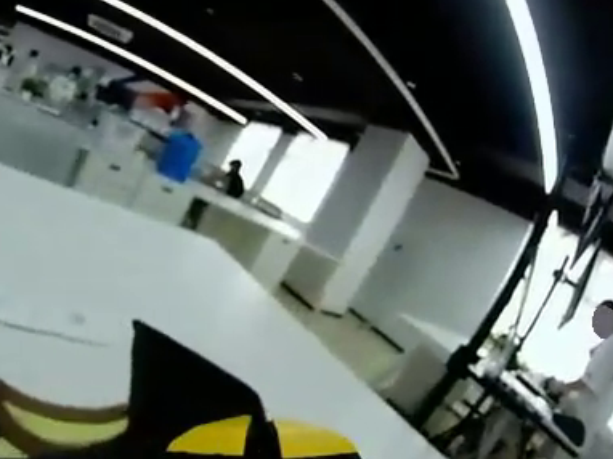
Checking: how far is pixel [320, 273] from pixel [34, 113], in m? 3.761 m
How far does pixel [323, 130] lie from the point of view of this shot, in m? 5.711 m
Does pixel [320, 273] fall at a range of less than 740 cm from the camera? Yep
